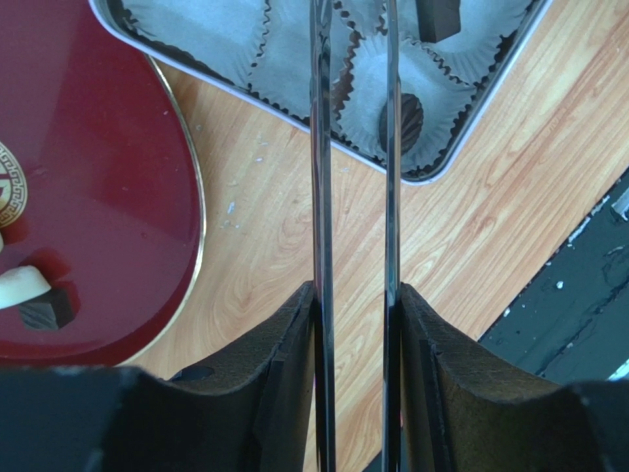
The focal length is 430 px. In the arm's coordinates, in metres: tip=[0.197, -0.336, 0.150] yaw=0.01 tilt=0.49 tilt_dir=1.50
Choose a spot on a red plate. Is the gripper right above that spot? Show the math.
Red plate: pixel (90, 192)
Spot straight below the gripper: (349, 189)
Gap right in the picture: about -0.166 m
Gap up in the picture: about 0.000 m
Picture right, in the arm's axes = (cos(yaw), sin(yaw)) = (cos(0.01), sin(0.01)) = (1.000, 0.010)
Picture up, in the arm's axes = (-sin(yaw), cos(yaw)) = (-0.010, 1.000)
Move = gap right * picture right + gap up * picture up = -0.166 * (1.000, 0.010) + 0.000 * (-0.010, 1.000) = (-0.166, -0.002) m
Target = tip + move = (0.197, -0.336) + (-0.166, -0.002) = (0.031, -0.338) m
Length of the move = sqrt((-0.166)^2 + (-0.002)^2) = 0.166 m
Lined up (within 0.02 m)? 0.166 >= 0.02, so no
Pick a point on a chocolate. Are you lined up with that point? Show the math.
Chocolate: pixel (46, 312)
Spot straight below the gripper: (349, 189)
Gap right in the picture: about -0.206 m
Gap up in the picture: about -0.080 m
Picture right, in the arm's axes = (cos(yaw), sin(yaw)) = (cos(0.01), sin(0.01)) = (1.000, 0.010)
Picture up, in the arm's axes = (-sin(yaw), cos(yaw)) = (-0.010, 1.000)
Move = gap right * picture right + gap up * picture up = -0.206 * (1.000, 0.010) + (-0.080) * (-0.010, 1.000) = (-0.205, -0.082) m
Target = tip + move = (0.197, -0.336) + (-0.205, -0.082) = (-0.008, -0.418) m
Length of the move = sqrt((-0.205)^2 + (-0.082)^2) = 0.221 m
Lined up (within 0.02 m)? 0.221 >= 0.02, so no
